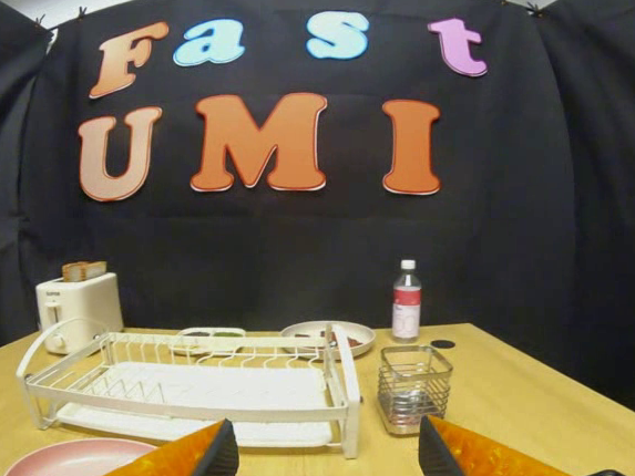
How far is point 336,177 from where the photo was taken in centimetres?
90.4

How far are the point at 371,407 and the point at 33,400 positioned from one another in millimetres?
450

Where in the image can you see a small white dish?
[210, 339]

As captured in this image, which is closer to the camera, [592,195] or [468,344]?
[468,344]

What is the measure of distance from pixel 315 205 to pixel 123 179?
52.7cm

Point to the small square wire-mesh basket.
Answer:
(413, 385)

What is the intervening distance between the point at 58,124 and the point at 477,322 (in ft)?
4.674

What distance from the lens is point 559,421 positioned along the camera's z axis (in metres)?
0.320

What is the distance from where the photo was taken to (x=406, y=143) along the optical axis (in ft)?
2.991

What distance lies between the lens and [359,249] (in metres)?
0.908

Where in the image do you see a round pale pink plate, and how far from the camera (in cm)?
[64, 465], 22.2 cm

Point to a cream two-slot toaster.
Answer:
(78,302)

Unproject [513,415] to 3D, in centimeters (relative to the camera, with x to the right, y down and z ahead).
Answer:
(25.1, 25.1, 35.8)

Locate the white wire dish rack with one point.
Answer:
[192, 385]

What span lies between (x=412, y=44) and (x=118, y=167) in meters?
0.925

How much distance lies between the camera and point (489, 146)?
92.1 centimetres

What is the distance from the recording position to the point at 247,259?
895mm

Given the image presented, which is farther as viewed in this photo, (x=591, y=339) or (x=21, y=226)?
(x=21, y=226)

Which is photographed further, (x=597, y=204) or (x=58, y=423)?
(x=597, y=204)

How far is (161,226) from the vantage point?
34.85 inches

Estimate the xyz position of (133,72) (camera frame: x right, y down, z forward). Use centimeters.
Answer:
(-53.8, -58.1, 87.2)

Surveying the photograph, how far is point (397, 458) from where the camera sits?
30.9 cm
